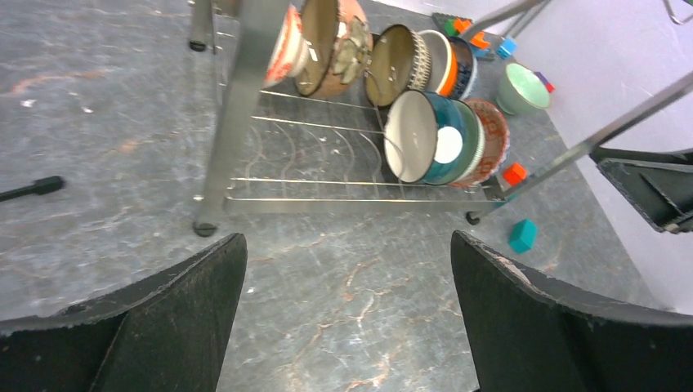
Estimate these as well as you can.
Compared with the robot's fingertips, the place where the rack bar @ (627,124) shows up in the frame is higher.
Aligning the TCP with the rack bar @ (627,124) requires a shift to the right.
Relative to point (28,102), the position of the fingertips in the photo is lower.
